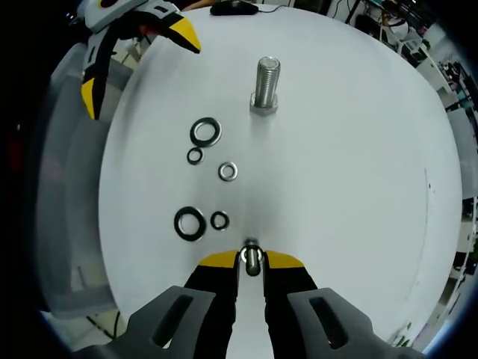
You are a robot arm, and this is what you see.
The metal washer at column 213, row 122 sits six inches from the camera.
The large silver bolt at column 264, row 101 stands three inches high.
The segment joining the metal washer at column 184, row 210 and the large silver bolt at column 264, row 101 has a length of five inches.
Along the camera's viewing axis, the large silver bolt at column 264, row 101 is six inches out.
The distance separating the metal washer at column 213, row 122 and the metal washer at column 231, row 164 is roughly two inches.
